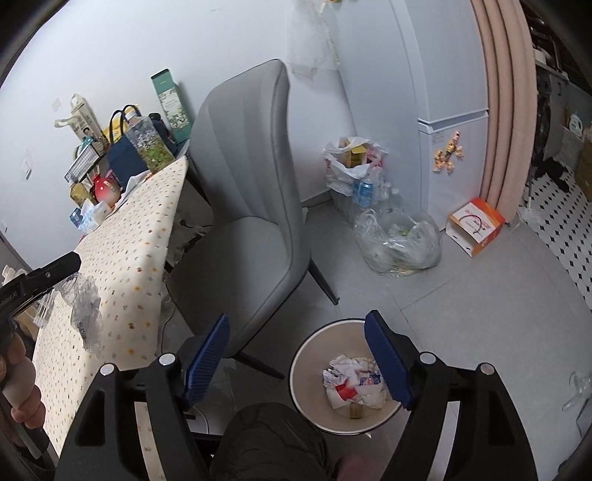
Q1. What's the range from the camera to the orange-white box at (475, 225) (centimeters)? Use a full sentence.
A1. Relative to the camera, the orange-white box at (475, 225) sits at a depth of 79.6 cm.

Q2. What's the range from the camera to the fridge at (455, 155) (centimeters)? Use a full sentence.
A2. Relative to the camera, the fridge at (455, 155) sits at a depth of 66.6 cm.

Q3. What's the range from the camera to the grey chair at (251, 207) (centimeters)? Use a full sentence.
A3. Relative to the camera, the grey chair at (251, 207) sits at a depth of 74.2 cm.

